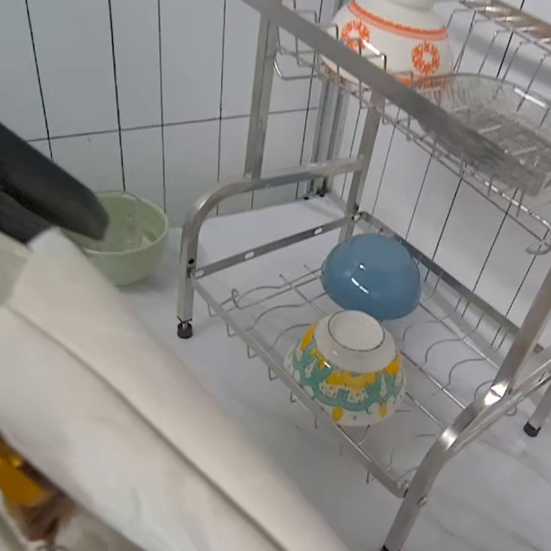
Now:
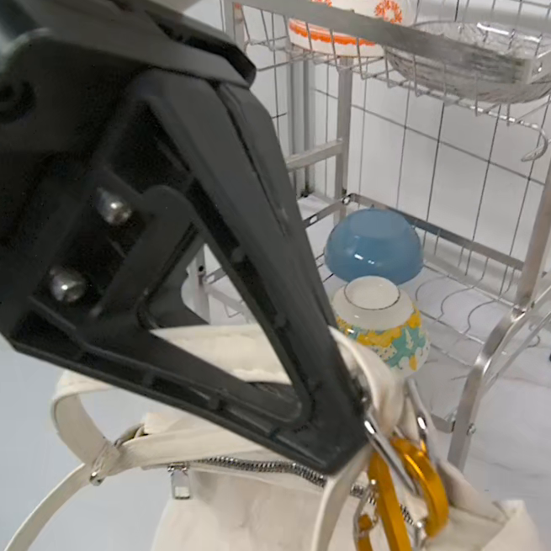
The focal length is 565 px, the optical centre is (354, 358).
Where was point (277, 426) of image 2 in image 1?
moved
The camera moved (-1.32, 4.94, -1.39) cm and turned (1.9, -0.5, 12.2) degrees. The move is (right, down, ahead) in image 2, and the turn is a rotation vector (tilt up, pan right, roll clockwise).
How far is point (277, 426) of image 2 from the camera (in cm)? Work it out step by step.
In image 1: it moved, so can't triangulate
Depth ≈ 12.4 cm
